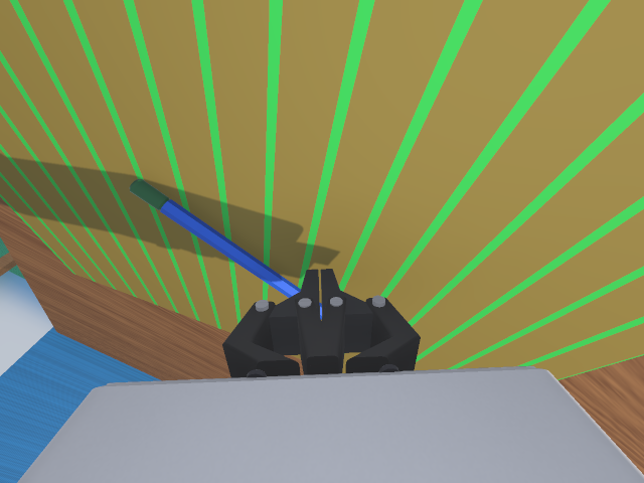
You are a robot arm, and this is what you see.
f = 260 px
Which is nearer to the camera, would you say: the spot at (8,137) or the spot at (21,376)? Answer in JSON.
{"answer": "spot at (8,137)"}

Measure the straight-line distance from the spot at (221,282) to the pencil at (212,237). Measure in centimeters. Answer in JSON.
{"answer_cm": 5.1}

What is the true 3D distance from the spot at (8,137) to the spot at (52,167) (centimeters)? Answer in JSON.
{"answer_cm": 2.0}

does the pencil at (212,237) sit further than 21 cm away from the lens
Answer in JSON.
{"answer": false}

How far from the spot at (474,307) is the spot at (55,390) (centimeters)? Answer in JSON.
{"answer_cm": 75.4}

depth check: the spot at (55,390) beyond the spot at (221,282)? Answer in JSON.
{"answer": true}

